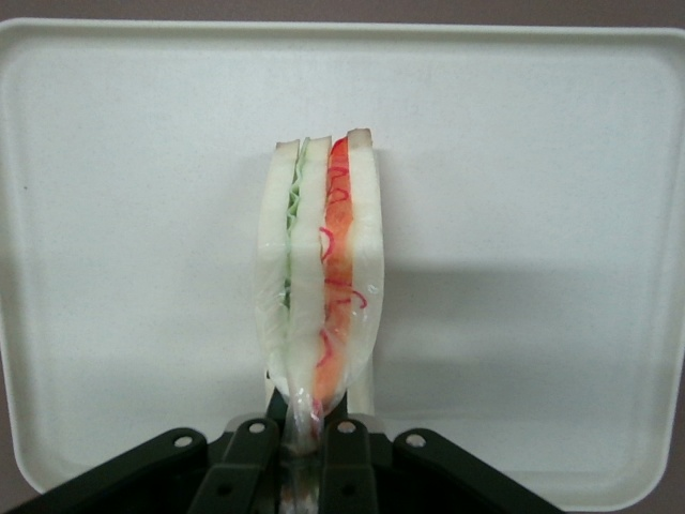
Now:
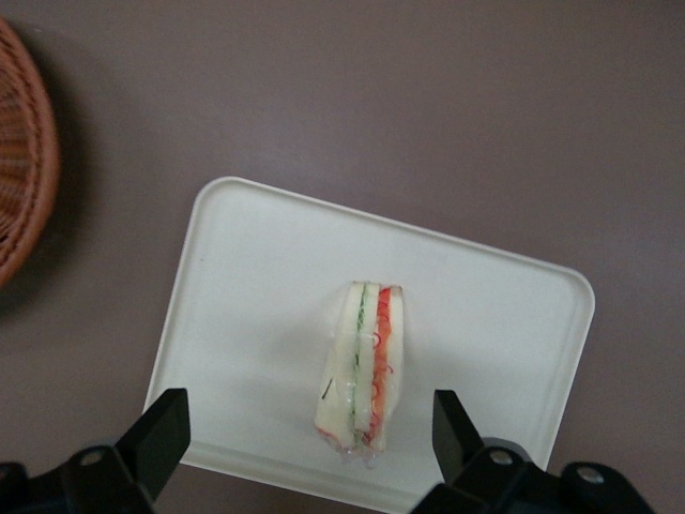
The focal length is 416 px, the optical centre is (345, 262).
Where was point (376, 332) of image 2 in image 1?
[323, 227]
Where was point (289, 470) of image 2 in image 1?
hidden
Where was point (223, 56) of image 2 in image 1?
out of view
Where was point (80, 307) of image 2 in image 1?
out of view
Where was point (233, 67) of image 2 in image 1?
out of view
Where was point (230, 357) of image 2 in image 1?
[117, 330]
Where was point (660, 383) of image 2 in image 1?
out of view
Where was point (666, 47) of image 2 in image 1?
out of view
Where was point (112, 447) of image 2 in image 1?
on the gripper
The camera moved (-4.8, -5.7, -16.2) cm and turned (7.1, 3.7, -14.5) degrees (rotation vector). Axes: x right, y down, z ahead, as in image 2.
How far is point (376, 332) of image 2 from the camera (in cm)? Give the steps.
In image 1: (323, 227)
Lens distortion: small
With the camera's turn undone = (323, 227) rotated by (-7.1, -3.7, 14.5) degrees = (299, 270)
Shift in x = 299 − 376 = -77 px
Pixels from centre = 299 − 345 = -46 px
Depth = (focal length × move right − pixels from centre × move ahead) ÷ shift = (416 × (-4.8) − (-46) × (-16.2)) ÷ (-77) = (-1996.8 − 745.2) ÷ (-77) = -2742 ÷ (-77) = 35.6 cm
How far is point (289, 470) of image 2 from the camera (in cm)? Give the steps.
In image 1: hidden, so can't triangulate
Estimated depth ≈ 39.4 cm
